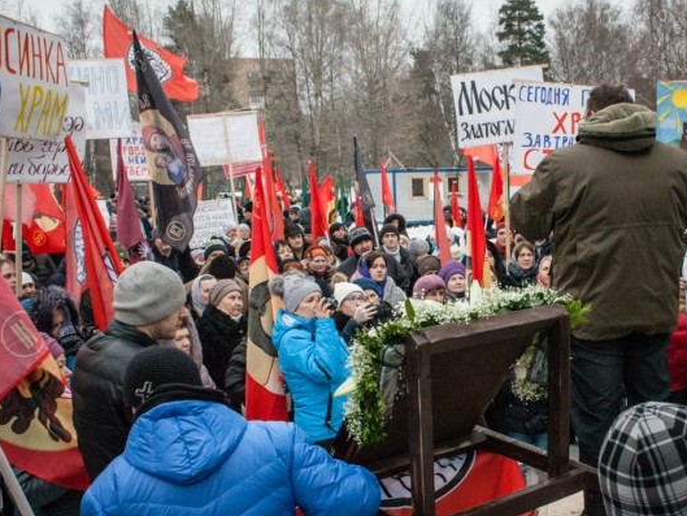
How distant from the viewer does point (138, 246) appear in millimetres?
6723

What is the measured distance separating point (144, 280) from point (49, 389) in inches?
38.3

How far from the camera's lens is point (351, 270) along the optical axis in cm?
889

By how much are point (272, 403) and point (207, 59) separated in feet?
137

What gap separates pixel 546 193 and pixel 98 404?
2.18 m

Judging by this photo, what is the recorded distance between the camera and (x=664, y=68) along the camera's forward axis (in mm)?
38962

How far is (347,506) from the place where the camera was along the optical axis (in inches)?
93.0

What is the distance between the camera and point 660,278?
3151 mm

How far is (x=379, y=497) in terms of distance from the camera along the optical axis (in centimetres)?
252

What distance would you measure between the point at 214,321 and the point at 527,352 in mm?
3447

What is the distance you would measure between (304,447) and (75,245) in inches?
170

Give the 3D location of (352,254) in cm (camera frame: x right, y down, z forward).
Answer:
(13, -5, 957)

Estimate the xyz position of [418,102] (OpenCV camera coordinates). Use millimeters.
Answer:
(5704, -11790, 52700)

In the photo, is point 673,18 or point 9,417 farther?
point 673,18

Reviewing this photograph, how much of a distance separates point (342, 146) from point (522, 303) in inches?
1720

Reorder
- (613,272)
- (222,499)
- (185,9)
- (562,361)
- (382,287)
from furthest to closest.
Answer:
(185,9)
(382,287)
(613,272)
(562,361)
(222,499)

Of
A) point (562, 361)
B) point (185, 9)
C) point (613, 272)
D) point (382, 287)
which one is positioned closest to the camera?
point (562, 361)

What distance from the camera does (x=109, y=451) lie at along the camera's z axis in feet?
9.61

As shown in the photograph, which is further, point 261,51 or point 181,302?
point 261,51

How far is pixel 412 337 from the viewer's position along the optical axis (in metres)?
2.23

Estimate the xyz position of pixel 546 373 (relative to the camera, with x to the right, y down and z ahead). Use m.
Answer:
(0.79, 0.45, 2.70)

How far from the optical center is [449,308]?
2409mm
